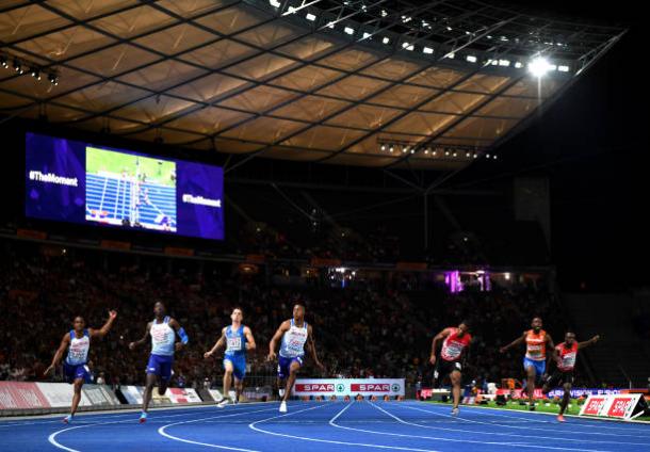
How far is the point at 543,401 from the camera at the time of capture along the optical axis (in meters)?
31.9

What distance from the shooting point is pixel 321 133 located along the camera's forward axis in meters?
57.0

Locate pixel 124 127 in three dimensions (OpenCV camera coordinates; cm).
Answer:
(-1097, -538, 5231)

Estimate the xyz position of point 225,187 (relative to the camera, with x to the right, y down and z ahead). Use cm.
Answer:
(-636, -248, 6109)

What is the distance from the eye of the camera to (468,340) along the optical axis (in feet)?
71.6

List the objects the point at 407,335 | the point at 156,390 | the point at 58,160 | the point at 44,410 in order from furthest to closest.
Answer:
1. the point at 407,335
2. the point at 58,160
3. the point at 156,390
4. the point at 44,410

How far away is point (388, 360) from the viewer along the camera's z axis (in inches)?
2157

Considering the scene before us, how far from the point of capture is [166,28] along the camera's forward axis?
40.0 m

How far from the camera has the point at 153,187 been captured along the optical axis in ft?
163

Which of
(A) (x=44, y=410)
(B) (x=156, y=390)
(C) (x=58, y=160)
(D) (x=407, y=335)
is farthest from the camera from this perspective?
(D) (x=407, y=335)

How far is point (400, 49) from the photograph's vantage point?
1793 inches

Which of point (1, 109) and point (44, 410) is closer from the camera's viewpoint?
point (44, 410)

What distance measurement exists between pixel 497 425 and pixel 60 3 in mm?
26234

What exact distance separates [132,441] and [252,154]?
154ft

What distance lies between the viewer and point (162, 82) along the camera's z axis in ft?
151

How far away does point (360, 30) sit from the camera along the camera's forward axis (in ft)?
142

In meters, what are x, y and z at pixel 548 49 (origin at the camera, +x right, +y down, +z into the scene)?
(11.28, -8.91, 48.41)

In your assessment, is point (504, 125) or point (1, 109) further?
point (504, 125)

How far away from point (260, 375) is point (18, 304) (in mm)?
12321

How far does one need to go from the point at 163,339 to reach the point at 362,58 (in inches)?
1201

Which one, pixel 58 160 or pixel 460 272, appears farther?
pixel 460 272

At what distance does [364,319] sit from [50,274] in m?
20.2

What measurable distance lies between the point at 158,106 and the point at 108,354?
13921mm
